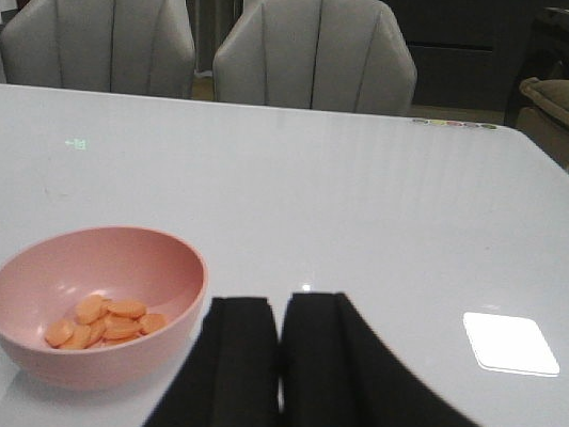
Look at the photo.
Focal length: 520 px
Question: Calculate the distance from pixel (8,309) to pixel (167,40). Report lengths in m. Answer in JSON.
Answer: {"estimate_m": 1.06}

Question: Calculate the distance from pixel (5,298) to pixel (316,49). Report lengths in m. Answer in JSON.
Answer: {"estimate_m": 1.12}

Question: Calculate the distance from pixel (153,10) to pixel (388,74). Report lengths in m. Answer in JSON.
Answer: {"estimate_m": 0.61}

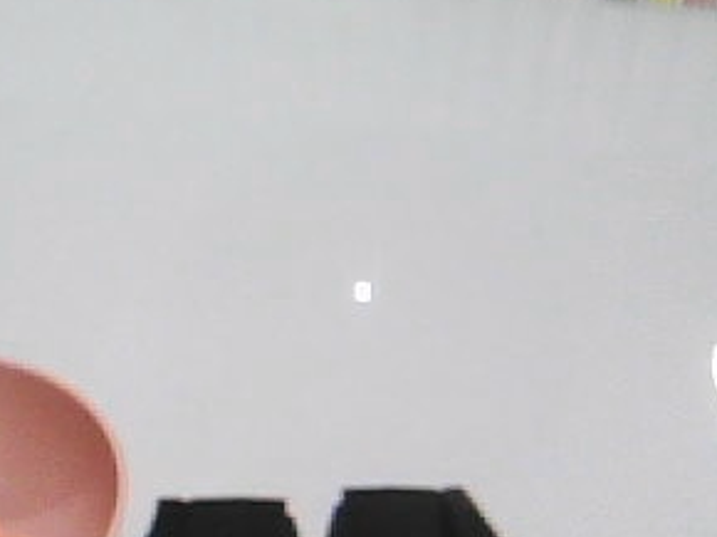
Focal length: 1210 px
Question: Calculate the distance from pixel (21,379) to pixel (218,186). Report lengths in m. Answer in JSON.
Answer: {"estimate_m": 0.24}

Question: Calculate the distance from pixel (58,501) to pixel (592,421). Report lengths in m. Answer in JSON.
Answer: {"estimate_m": 0.22}

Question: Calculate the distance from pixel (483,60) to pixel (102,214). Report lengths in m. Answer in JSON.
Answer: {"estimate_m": 0.31}

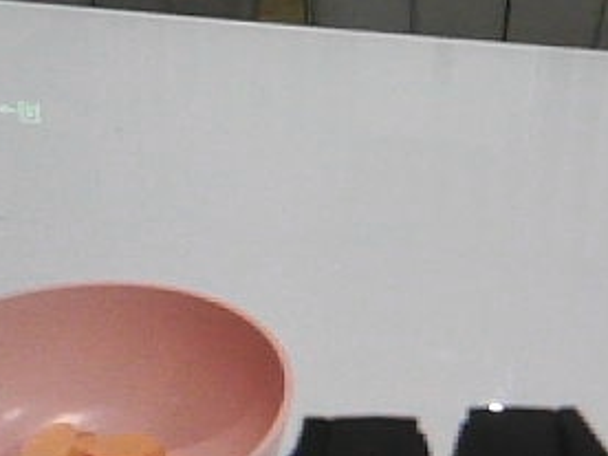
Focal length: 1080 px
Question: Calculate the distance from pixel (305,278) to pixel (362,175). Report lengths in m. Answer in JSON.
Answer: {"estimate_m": 0.13}

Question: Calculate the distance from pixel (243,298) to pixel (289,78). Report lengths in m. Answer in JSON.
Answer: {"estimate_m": 0.33}

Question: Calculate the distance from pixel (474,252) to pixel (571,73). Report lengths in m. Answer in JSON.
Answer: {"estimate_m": 0.34}

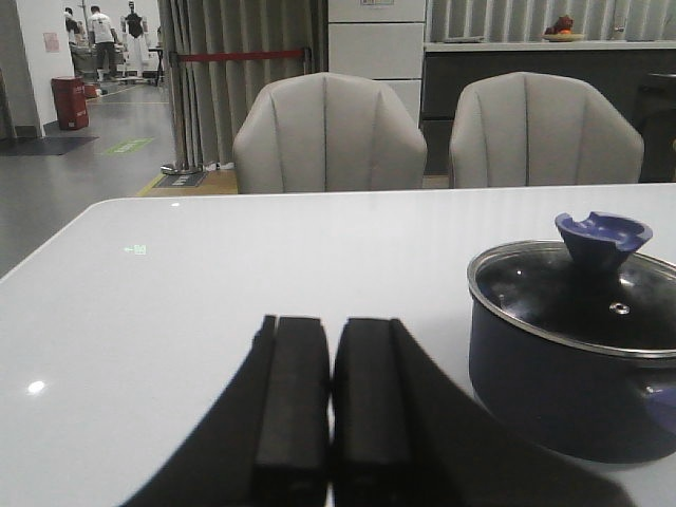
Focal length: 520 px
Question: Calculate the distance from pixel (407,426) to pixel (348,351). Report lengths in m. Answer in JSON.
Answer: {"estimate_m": 0.02}

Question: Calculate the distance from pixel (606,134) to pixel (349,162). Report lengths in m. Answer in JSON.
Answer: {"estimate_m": 0.65}

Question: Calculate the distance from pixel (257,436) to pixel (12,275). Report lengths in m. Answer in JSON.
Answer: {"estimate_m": 0.63}

